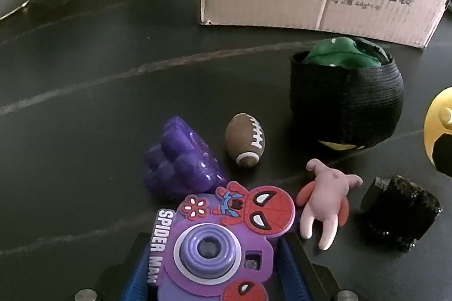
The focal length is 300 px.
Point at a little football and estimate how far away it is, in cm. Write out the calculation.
Pixel: (247, 140)
Edge pixels: (245, 113), (245, 168)
Apparent size = 168 − 113 = 55 px
Real size ≈ 2.8 cm
Distance from the camera = focal length × real size ÷ apparent size = 300 × 2.8 ÷ 55 = 15.3 cm
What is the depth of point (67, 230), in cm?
13.0
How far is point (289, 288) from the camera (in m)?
0.094
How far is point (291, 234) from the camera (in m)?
0.108
